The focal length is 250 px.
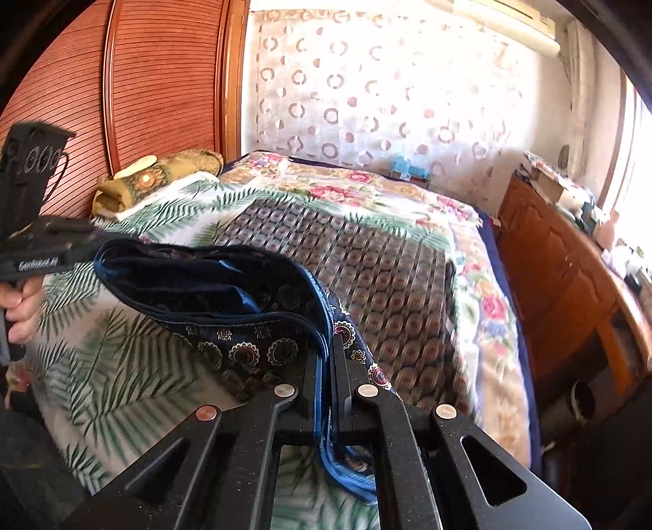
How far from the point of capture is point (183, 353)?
0.642 ft

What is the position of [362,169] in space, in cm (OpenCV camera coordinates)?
(33.8, -95.4, 206.5)

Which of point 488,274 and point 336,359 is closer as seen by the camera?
point 336,359

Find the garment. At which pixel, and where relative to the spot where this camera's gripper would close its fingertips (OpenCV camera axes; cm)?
[367,261], offset (4.7, -5.5, 14.9)

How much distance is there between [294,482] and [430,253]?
10.91 inches

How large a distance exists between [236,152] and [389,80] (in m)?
1.555

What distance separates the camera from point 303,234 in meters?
0.308

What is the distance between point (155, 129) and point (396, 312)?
1.210m

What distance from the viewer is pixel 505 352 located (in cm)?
55.6

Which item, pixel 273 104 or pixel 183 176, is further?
pixel 273 104

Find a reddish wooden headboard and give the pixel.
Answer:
[143, 94]

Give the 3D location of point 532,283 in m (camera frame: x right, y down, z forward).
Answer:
(1.294, 0.034, 1.174)

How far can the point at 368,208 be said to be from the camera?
1.110m

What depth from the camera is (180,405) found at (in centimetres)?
16.0

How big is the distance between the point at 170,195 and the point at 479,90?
7.104 ft

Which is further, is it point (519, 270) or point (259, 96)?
point (259, 96)

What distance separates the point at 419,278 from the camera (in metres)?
0.252

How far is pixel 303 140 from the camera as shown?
79.88 inches

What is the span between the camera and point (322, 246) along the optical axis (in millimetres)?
295
